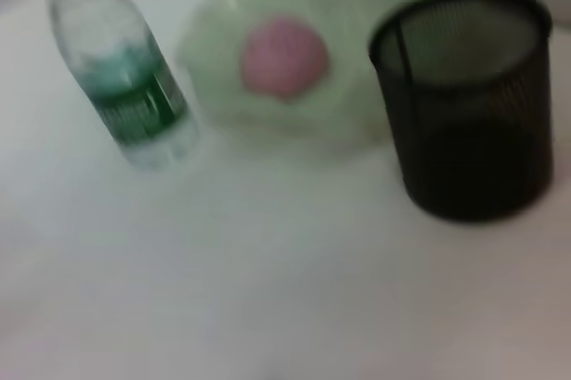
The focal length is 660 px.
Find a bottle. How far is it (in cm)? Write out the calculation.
Position in the image: (116, 71)
Edges: (69, 69), (147, 26)
Apparent size = √((147 - 69)² + (69 - 26)²) = 89 px
True size ≈ 5.7 cm
Depth = focal length × true size / apparent size = 660 × 5.7 / 89 = 42.3 cm
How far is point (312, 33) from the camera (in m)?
0.479
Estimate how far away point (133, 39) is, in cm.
41.9
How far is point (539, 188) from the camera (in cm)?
34.7
